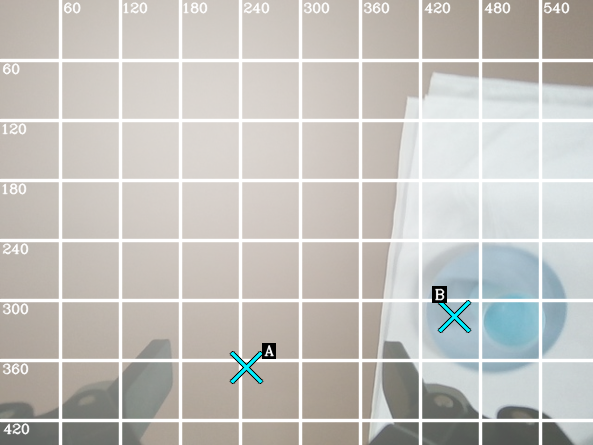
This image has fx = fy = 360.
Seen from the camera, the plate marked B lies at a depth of 22 in.
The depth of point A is 24 in.
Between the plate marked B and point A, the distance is 14 in.
